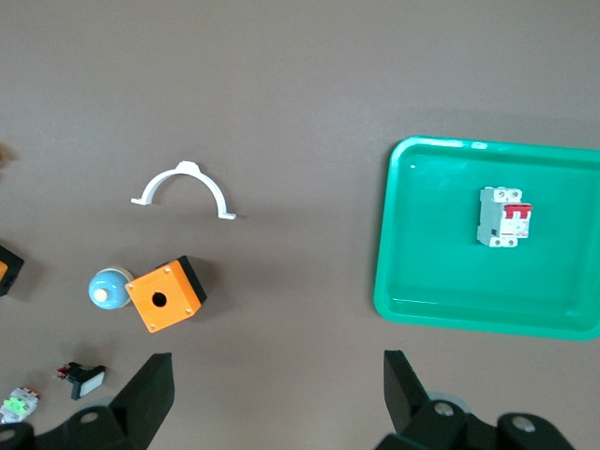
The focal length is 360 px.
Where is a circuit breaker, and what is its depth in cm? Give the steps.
Pixel: (504, 217)
Endpoints: (502, 246), (507, 188)
Apparent size = √((507 - 502)² + (246 - 188)²) = 58 px
Physical size ≈ 7.6 cm
Depth = focal length · physical size / apparent size = 360 · 7.6 / 58 = 47.2 cm
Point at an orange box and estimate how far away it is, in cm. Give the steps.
Pixel: (167, 295)
Endpoints: (138, 309), (198, 280)
Apparent size = √((198 - 138)² + (309 - 280)²) = 67 px
Physical size ≈ 9.0 cm
Depth = focal length · physical size / apparent size = 360 · 9.0 / 67 = 48.4 cm
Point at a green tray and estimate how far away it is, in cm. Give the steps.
Pixel: (441, 278)
Endpoints: (485, 330), (501, 142)
Apparent size = √((501 - 485)² + (330 - 142)²) = 189 px
Physical size ≈ 26.2 cm
Depth = focal length · physical size / apparent size = 360 · 26.2 / 189 = 49.9 cm
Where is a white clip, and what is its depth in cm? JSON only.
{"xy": [186, 168], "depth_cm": 51.8}
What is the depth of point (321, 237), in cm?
53.6
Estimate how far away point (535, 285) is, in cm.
52.7
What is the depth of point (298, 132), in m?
0.513
